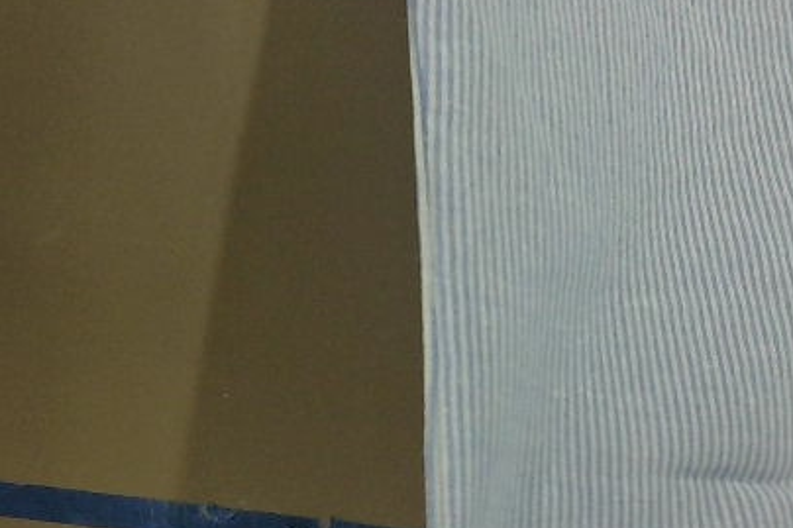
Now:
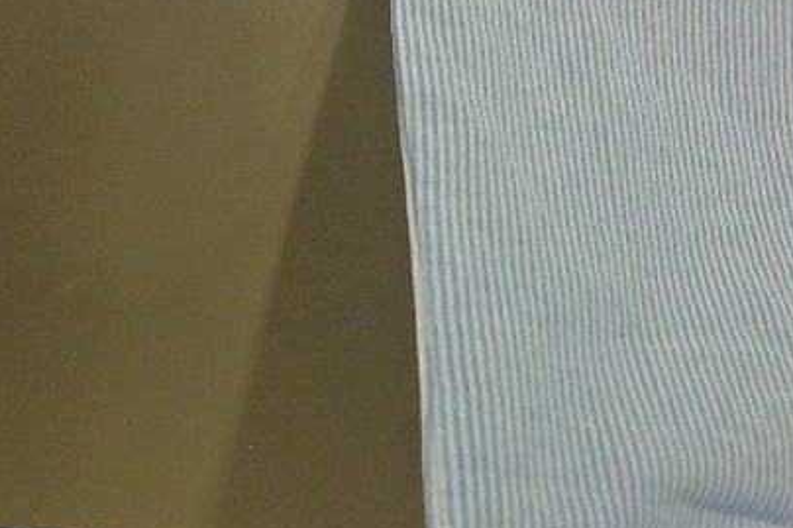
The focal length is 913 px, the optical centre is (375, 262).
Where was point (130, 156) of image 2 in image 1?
[103, 109]
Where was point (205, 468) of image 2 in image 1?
[182, 418]
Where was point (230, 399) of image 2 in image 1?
[207, 350]
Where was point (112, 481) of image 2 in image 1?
[90, 433]
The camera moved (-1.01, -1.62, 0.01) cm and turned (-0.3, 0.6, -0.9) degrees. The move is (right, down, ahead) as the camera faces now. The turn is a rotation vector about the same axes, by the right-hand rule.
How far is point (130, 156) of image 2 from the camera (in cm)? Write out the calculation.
In image 1: (103, 109)
Lens distortion: small
With the camera's turn undone = (103, 109) rotated by (0.3, -0.6, 0.9) degrees = (95, 99)
Disparity in y = 99 − 156 = -57 px
Pixels from centre = 99 − 262 = -163 px
Depth = (focal length × move down − pixels from centre × move ahead) ÷ disparity = (913 × (-1.62) − (-163) × 0.01) ÷ (-57) = (-1479.06 − (-1.63)) ÷ (-57) = -1477.43 ÷ (-57) = 25.9 cm
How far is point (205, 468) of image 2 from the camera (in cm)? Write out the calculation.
In image 1: (182, 418)
Lens distortion: small
With the camera's turn undone = (182, 418) rotated by (0.3, -0.6, 0.9) degrees = (170, 410)
Disparity in y = 410 − 468 = -58 px
Pixels from centre = 410 − 262 = 148 px
Depth = (focal length × move down − pixels from centre × move ahead) ÷ disparity = (913 × (-1.62) − 148 × 0.01) ÷ (-58) = (-1479.06 − 1.48) ÷ (-58) = -1480.54 ÷ (-58) = 25.5 cm
